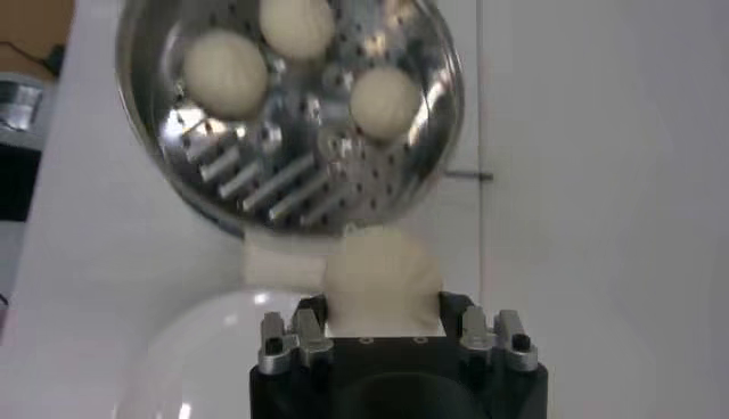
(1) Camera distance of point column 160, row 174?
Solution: 18.9 inches
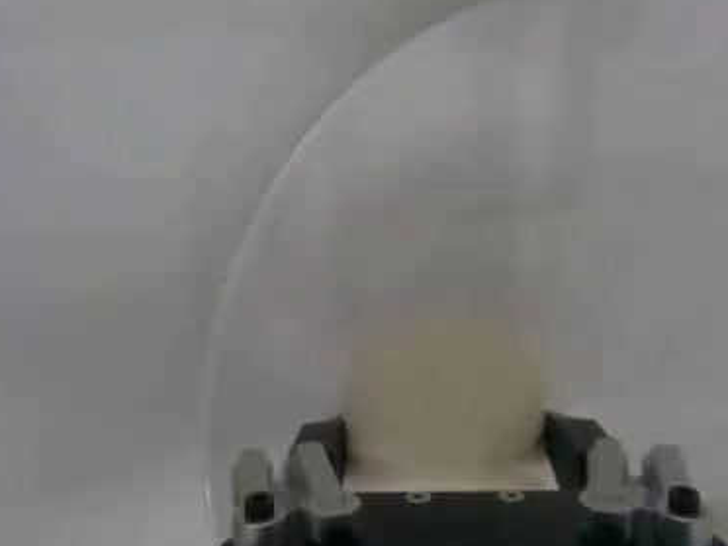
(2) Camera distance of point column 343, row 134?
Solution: 8.5 inches
